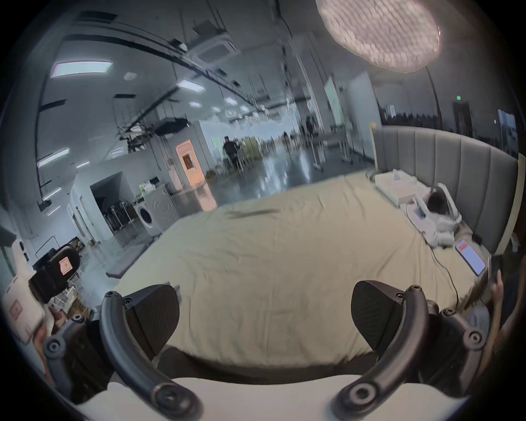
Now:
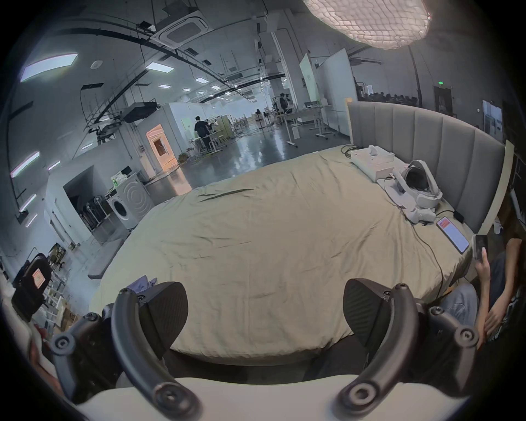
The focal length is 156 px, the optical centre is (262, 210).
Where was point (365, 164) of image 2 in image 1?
[388, 190]
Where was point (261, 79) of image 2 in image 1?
[288, 102]
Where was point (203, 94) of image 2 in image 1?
[232, 115]
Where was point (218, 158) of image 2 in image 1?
[245, 177]
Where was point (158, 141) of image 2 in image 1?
[186, 155]
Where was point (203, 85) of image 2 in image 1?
[232, 106]
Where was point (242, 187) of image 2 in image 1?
[269, 208]
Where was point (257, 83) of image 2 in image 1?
[284, 105]
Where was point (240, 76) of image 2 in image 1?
[267, 99]
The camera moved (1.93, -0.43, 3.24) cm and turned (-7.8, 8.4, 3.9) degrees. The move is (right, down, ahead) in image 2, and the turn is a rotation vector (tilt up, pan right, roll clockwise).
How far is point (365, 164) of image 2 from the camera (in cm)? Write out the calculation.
Same point in image 1: (388, 190)
Lens distortion: too large to triangulate
Depth ~ 67.2 cm
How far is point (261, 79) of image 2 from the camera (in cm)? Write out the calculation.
Same point in image 1: (288, 102)
Lens distortion: too large to triangulate
Depth ~ 529.3 cm
